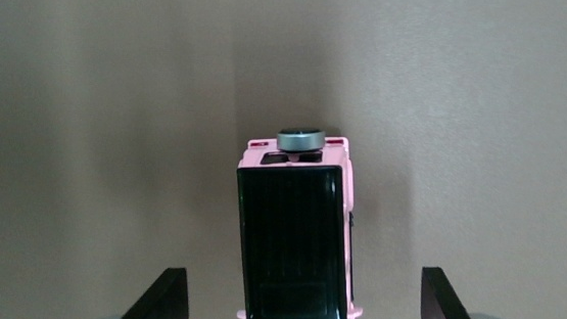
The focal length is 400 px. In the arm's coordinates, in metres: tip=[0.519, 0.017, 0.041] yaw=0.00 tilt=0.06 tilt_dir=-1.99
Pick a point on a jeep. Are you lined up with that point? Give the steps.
Jeep: pixel (296, 253)
Spot straight below the gripper: (305, 274)
Gap right in the image ≈ -0.003 m
Gap up in the image ≈ 0.011 m
Image right, in the arm's axes = (cos(yaw), sin(yaw)) = (cos(0.00), sin(0.00)) = (1.000, 0.000)
Image up, in the arm's axes = (-sin(yaw), cos(yaw)) = (0.000, 1.000)
Move = gap right × image right + gap up × image up = -0.003 × (1.000, 0.000) + 0.011 × (0.000, 1.000) = (-0.003, 0.011) m
Goal = tip + move = (0.519, 0.017) + (-0.003, 0.011) = (0.516, 0.028) m
Length of the move = √((-0.003)² + 0.011²) = 0.011 m
Lined up (within 0.02 m)? 0.011 < 0.02, so yes
